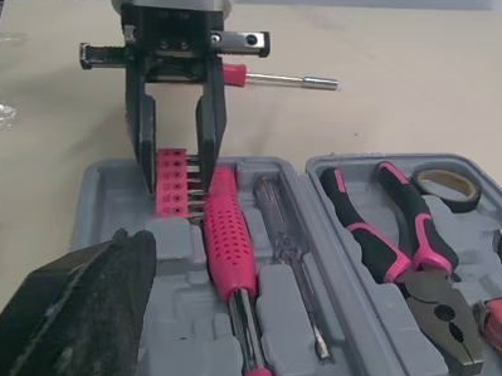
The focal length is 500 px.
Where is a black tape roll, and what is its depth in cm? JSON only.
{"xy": [435, 182], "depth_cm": 33.6}
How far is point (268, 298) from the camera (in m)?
0.221
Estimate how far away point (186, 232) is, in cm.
24.6
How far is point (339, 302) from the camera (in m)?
0.220
